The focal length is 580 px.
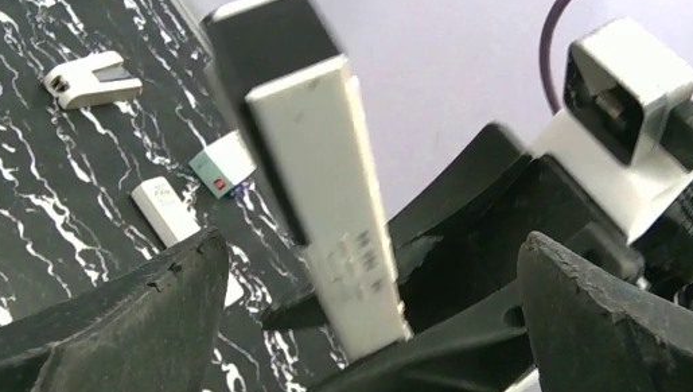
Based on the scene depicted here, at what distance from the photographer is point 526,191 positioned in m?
0.23

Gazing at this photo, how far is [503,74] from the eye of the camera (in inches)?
31.24

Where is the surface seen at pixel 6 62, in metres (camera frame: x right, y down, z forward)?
(-0.325, -0.128, 0.566)

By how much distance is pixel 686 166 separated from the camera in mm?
205

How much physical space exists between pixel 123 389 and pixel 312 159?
2.15 inches

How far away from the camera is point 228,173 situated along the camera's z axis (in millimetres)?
690

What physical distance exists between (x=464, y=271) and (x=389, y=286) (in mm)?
86

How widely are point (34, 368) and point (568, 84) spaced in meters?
0.21

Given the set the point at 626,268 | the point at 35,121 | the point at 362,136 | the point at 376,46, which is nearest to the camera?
the point at 362,136

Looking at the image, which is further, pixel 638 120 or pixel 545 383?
pixel 638 120

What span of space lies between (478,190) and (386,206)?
67.5 centimetres

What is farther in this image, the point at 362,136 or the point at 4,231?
the point at 4,231

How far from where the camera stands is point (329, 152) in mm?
121

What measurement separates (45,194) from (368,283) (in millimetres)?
443

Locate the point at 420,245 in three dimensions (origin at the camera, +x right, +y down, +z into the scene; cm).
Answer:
(3.0, 2.0, 23.4)

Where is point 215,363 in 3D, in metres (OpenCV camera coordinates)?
(-0.121, 0.156, 0.559)

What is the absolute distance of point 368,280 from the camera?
0.539 feet

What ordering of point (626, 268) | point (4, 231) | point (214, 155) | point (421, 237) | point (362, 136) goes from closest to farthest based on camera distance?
1. point (362, 136)
2. point (626, 268)
3. point (421, 237)
4. point (4, 231)
5. point (214, 155)

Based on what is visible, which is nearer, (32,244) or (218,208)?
(32,244)

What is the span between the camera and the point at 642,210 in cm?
21.3

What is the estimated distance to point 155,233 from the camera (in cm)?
59.0

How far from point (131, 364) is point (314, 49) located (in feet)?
0.21

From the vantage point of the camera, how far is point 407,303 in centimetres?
26.7
